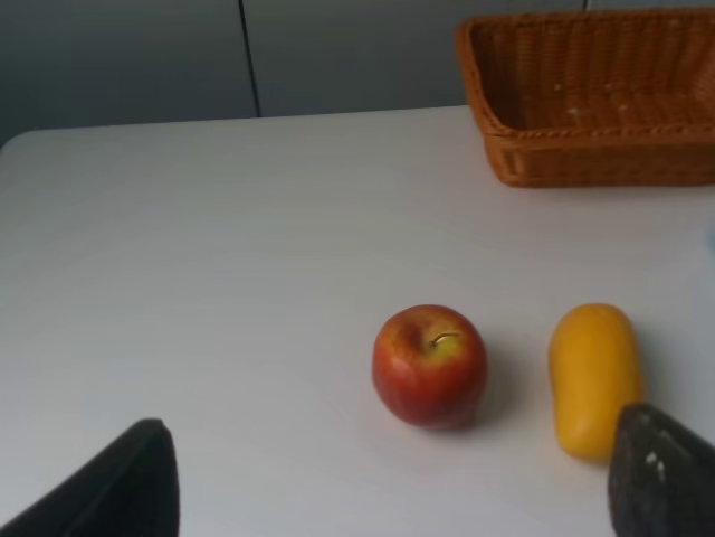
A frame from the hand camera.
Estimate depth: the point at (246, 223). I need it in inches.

approx. 24 in

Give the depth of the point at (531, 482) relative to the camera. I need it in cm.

approx. 46 cm

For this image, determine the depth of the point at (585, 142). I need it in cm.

approx. 57 cm

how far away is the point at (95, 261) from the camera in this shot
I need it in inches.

approx. 23 in

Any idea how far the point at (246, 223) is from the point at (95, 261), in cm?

approx. 13 cm

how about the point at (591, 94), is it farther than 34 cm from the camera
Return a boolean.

true

